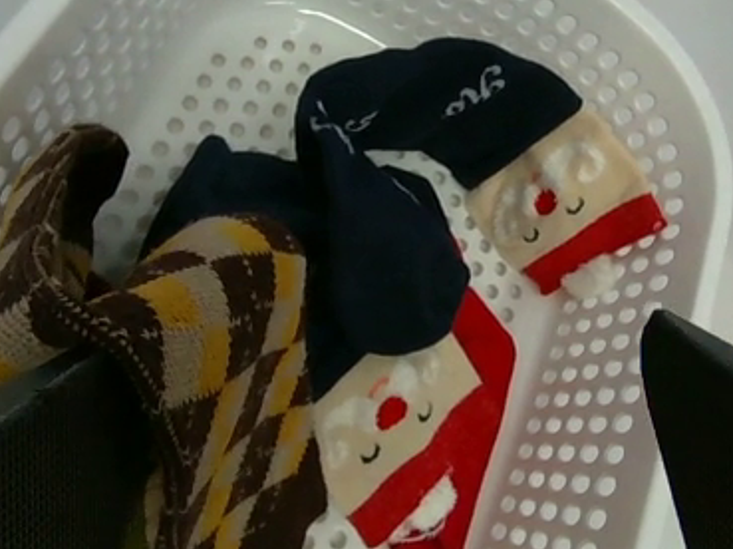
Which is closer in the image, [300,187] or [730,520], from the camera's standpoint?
[730,520]

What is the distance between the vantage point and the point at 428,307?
0.262 m

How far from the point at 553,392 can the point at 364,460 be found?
0.092 metres

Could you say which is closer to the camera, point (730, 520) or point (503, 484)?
point (730, 520)

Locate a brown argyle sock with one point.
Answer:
[209,420]

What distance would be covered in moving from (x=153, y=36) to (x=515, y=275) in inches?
6.97

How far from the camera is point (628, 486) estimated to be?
254mm

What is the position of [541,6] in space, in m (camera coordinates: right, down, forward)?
(0.071, -0.108, 0.308)

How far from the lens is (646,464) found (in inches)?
9.95

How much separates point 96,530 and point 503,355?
0.711 feet

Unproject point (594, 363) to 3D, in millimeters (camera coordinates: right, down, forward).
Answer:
(89, 34, 300)

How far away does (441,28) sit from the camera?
0.335 m

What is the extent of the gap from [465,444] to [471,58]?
0.455ft

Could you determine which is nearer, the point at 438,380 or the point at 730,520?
the point at 730,520

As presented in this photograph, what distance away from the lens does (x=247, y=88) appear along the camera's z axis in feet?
1.062

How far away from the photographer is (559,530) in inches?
10.60

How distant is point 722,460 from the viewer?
11.2 cm

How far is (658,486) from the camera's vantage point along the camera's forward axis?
246 mm
